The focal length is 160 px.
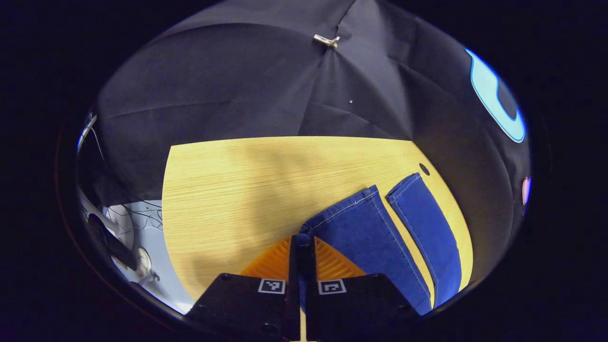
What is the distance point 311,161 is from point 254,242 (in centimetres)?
16.3

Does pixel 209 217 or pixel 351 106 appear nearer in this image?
pixel 209 217

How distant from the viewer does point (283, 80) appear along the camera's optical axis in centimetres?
41.3

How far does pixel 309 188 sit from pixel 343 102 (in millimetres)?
480

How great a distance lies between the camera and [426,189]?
290 millimetres

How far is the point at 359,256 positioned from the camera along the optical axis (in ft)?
0.494

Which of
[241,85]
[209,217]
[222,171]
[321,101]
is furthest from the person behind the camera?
[321,101]

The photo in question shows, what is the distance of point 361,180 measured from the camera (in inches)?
9.81

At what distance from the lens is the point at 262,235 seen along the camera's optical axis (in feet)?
0.501

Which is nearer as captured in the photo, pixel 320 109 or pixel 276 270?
pixel 276 270

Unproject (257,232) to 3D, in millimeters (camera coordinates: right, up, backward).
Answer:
(-51, -74, -154)

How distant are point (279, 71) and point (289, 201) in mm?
464

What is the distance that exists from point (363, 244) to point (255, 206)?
0.146 m

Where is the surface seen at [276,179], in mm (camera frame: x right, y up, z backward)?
(-37, -10, -207)

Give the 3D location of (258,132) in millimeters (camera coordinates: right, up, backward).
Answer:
(-167, 172, -529)

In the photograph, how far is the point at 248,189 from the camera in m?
0.186

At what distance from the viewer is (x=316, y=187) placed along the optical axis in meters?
0.216

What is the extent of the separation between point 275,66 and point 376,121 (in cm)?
45.4

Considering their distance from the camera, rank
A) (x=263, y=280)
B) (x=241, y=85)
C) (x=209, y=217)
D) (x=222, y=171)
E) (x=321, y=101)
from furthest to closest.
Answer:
1. (x=321, y=101)
2. (x=241, y=85)
3. (x=222, y=171)
4. (x=209, y=217)
5. (x=263, y=280)

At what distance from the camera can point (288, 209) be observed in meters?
0.183

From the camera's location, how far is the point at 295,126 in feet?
1.832

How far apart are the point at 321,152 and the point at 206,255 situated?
0.817 feet

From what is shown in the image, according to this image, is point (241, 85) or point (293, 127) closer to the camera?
point (241, 85)
